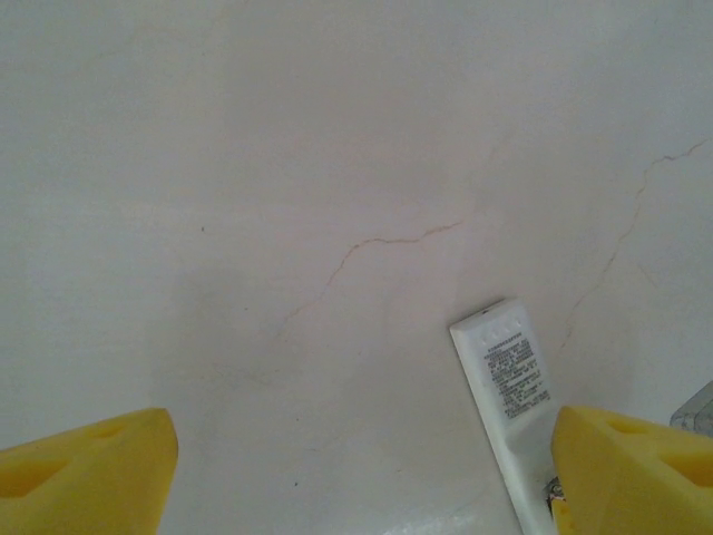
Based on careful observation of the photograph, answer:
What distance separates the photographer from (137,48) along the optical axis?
0.704ft

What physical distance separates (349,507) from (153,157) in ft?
0.686

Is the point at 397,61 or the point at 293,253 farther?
the point at 397,61

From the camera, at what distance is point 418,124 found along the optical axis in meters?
0.261

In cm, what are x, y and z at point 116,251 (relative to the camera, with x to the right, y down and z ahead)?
(-11.5, -0.7, 20.7)

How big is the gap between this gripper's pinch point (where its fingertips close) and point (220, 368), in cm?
14.5

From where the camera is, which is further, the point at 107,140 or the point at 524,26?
the point at 524,26

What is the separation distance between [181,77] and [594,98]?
27.0 centimetres

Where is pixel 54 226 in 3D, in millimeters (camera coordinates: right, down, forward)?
(-140, -18, 200)

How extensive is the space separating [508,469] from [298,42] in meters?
0.270

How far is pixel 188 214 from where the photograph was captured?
218 mm

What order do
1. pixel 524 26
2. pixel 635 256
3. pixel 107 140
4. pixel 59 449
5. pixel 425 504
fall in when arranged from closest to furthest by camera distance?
pixel 59 449
pixel 107 140
pixel 425 504
pixel 524 26
pixel 635 256

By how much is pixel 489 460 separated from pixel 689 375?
178 millimetres

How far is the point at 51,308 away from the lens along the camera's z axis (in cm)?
19.8

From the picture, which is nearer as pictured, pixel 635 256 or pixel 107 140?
pixel 107 140

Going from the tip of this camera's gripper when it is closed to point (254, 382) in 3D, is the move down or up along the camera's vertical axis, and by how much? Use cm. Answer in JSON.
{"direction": "down", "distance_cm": 2.5}

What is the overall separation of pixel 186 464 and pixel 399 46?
0.257 meters

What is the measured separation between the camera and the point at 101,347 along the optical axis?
0.204 m

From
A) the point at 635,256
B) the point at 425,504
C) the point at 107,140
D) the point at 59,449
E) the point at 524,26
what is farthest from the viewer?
the point at 635,256

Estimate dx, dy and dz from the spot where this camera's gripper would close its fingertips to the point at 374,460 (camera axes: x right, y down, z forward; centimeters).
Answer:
(0.8, 7.3, 14.9)

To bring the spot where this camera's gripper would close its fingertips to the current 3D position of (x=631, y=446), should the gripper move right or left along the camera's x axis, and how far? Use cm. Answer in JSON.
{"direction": "right", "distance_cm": 4.3}

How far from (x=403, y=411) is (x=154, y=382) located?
0.436ft

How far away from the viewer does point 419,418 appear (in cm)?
25.2

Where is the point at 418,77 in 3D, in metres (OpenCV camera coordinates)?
(0.037, -0.114, 0.262)

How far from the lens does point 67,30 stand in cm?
20.5

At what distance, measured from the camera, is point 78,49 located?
0.678 ft

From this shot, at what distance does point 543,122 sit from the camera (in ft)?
0.950
